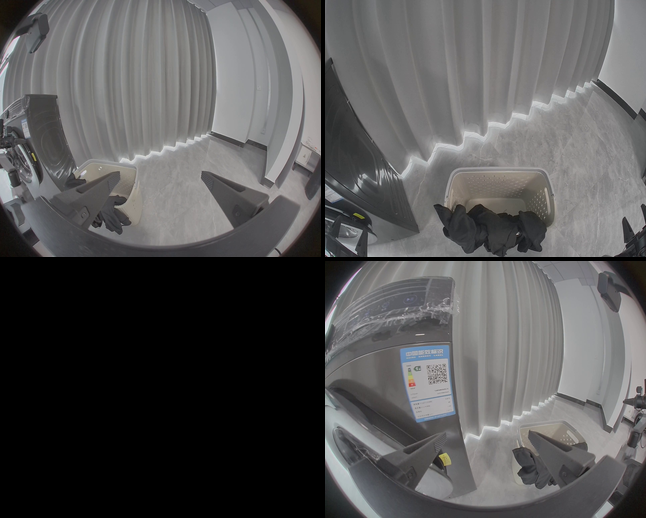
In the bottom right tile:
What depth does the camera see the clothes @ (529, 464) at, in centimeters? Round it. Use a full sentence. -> The clothes @ (529, 464) sits 25 centimeters from the camera.
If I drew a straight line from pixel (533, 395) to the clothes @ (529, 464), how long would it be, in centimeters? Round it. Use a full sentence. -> The vector from pixel (533, 395) to the clothes @ (529, 464) has a length of 97 centimeters.
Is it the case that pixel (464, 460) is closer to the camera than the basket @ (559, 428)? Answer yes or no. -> Yes
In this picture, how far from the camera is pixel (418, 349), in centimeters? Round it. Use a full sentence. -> In this image, the depth of pixel (418, 349) is roughly 9 centimeters.
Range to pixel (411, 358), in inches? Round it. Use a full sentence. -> The range from the camera to pixel (411, 358) is 3 inches.
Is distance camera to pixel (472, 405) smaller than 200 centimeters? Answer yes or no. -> Yes
